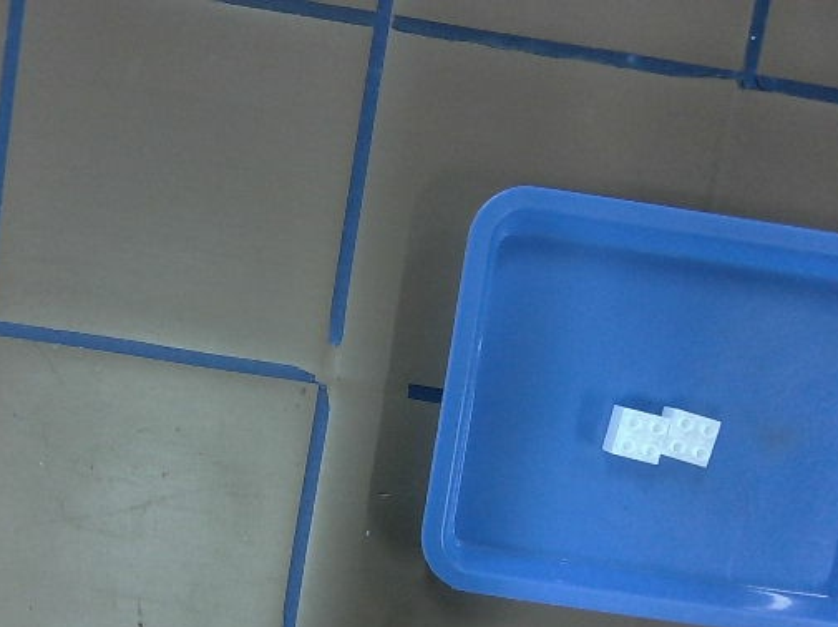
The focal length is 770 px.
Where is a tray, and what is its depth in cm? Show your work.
Pixel: (599, 302)
Edges: (638, 616), (695, 213)
Apparent span = sqrt((695 - 638)^2 + (616 - 213)^2) = 407 px
True span ≈ 26.3 cm
Distance = focal length * true span / apparent span = 770 * 26.3 / 407 = 49.8 cm
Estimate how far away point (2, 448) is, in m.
0.530
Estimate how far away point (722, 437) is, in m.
0.526
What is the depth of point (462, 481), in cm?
52.9
